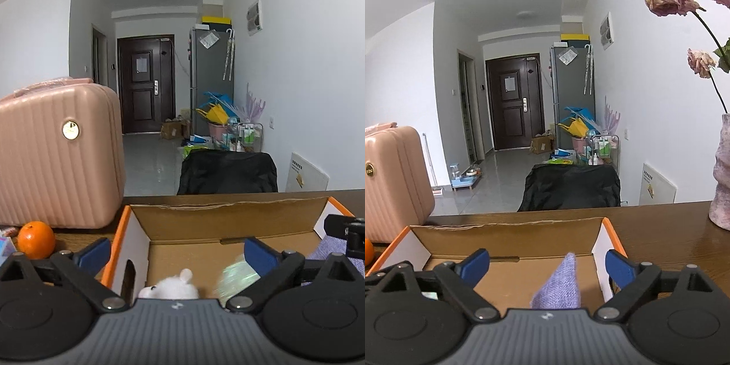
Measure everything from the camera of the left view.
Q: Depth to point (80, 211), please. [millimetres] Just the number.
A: 310
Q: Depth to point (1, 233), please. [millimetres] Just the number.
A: 292
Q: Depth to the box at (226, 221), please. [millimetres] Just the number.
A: 308
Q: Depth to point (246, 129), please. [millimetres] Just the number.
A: 1716
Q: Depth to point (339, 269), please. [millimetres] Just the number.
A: 76
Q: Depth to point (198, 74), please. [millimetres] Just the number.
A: 2517
